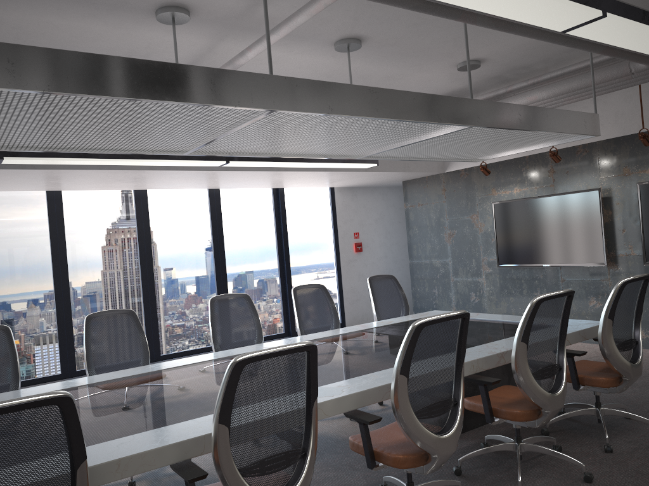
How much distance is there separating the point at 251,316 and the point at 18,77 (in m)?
3.20

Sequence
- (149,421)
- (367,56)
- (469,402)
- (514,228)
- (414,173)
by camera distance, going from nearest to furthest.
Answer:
(149,421), (469,402), (367,56), (514,228), (414,173)

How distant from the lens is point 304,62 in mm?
5523

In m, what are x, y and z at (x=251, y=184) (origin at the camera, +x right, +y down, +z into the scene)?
(-1.09, -0.88, 8.44)

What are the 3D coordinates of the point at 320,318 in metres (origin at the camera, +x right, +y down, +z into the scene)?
(-0.04, 0.74, 5.47)

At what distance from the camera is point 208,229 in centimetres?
875

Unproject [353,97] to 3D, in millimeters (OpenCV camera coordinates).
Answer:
(172, -869, 3356)

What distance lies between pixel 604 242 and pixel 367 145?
390 cm

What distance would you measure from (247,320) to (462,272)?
185 inches

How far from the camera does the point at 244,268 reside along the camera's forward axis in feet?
29.7

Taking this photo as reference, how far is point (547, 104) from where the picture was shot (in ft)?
19.2

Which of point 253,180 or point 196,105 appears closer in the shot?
point 196,105

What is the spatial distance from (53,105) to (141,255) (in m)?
5.67

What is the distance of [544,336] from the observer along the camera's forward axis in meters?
3.46

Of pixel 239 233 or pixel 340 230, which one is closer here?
pixel 239 233

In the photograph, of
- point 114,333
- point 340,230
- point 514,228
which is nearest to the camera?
point 114,333

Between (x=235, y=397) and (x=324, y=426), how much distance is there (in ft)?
8.97

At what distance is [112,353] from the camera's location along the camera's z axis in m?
4.36

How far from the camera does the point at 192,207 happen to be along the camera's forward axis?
8.62 m

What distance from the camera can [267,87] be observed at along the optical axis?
302 centimetres

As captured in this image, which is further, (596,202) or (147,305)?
(147,305)

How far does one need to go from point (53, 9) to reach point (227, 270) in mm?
5391

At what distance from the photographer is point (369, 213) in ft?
34.4
